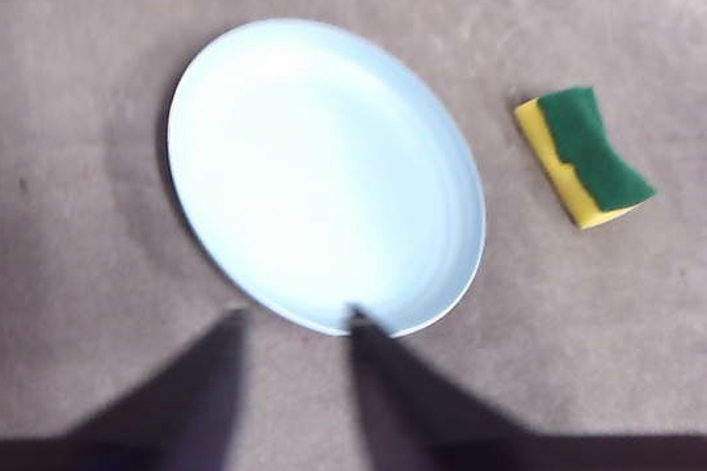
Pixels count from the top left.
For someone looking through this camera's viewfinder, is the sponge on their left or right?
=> Right.
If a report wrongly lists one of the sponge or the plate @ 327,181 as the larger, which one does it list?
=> The sponge.
